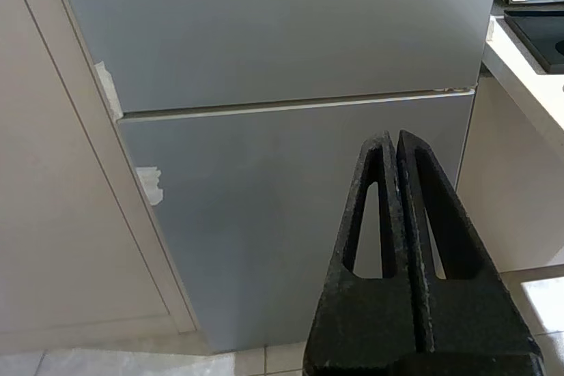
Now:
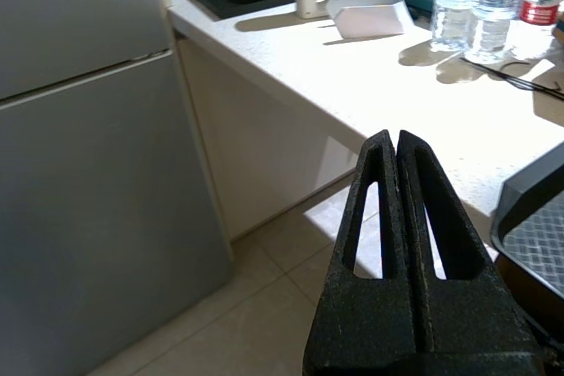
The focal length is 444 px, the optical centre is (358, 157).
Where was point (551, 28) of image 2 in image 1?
out of view
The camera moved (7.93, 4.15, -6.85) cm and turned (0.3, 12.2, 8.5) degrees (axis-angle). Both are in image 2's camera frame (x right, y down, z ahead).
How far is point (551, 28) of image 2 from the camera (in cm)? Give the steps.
Same point in image 1: out of view, so can't triangulate
Depth by eye ~ 71.8 cm
